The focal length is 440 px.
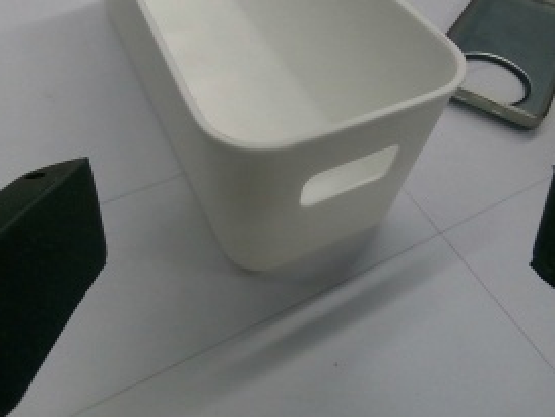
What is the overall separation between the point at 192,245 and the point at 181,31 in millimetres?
171

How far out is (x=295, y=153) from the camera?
130mm

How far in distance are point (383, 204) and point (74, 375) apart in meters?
0.148

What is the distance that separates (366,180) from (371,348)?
0.073 meters

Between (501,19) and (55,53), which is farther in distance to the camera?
(501,19)

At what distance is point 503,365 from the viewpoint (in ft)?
0.606

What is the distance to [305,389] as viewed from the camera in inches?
6.98

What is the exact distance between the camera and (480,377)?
0.181 m

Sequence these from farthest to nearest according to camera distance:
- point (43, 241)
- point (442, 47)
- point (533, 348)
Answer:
point (533, 348) > point (442, 47) > point (43, 241)

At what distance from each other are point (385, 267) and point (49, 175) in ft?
0.534

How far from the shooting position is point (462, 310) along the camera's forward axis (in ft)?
0.651

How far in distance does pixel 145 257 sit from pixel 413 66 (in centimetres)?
14.6

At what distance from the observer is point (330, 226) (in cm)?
19.1

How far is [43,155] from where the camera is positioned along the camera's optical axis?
9.57 inches

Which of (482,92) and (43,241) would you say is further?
(482,92)

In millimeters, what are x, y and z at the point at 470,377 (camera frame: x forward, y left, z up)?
(181, -81, -71)

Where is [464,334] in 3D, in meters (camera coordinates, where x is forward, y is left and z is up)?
(0.192, -0.083, -0.056)

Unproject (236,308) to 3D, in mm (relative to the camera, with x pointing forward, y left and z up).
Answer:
(196, 18, -44)

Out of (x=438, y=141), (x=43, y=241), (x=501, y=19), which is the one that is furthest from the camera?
(x=501, y=19)

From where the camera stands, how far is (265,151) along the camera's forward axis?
0.125 metres

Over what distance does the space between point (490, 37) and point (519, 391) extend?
25.0cm

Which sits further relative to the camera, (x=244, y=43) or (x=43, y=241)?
(x=244, y=43)

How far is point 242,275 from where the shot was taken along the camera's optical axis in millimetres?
205
